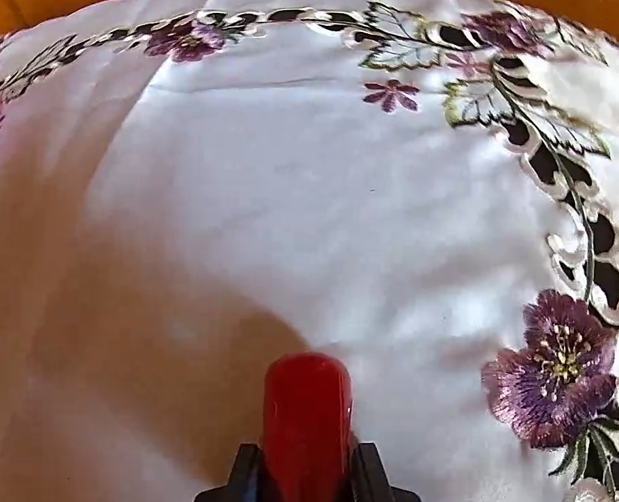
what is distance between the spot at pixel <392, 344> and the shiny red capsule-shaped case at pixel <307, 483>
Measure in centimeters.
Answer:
About 5.6 centimetres.
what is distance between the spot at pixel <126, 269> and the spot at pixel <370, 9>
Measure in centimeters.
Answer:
About 23.4 centimetres.
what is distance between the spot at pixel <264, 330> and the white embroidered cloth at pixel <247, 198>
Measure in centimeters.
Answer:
About 5.9 centimetres.
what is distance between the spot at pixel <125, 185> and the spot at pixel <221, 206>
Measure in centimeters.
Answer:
About 5.0 centimetres.
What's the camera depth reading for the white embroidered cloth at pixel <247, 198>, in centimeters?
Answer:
About 17.0 centimetres.
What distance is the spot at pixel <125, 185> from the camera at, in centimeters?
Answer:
About 17.8 centimetres.
